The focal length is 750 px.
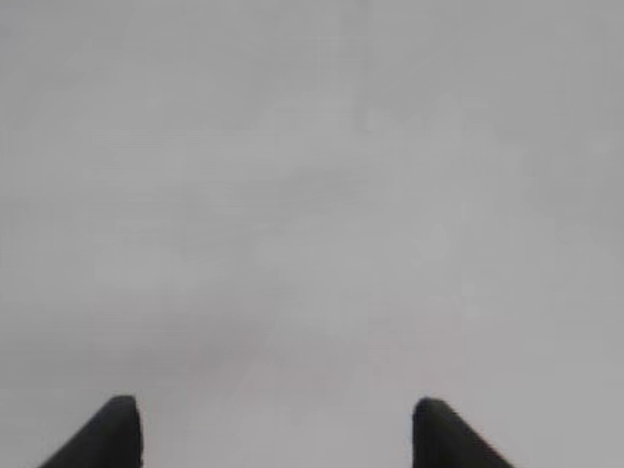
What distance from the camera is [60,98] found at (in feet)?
1.170

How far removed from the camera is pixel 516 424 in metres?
0.293

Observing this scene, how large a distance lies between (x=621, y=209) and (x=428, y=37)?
0.401 feet

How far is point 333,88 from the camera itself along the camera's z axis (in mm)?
360

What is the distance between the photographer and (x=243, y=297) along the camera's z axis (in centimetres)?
31.4

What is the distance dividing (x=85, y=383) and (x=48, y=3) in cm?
20.2

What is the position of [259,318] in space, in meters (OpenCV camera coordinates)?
(-0.022, 0.035, 0.310)

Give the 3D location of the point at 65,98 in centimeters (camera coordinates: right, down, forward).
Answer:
(-11.8, -6.5, 35.7)

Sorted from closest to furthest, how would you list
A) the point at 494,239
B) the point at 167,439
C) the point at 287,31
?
the point at 167,439, the point at 494,239, the point at 287,31

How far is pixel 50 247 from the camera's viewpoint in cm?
32.2

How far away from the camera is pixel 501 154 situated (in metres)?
0.347

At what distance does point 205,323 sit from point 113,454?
0.210 m

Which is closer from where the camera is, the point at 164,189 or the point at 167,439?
the point at 167,439

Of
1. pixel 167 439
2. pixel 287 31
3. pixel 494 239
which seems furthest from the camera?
pixel 287 31

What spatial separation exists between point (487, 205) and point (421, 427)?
0.235 m

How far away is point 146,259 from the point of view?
32.0cm

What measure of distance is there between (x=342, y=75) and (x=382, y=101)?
2.4 cm

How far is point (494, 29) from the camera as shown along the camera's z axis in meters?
0.377

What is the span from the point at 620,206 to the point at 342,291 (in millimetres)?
128

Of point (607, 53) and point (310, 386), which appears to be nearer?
point (310, 386)

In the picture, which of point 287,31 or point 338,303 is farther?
point 287,31

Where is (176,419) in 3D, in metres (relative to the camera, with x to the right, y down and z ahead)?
(-0.053, 0.073, 0.291)

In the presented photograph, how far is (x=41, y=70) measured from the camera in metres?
0.364
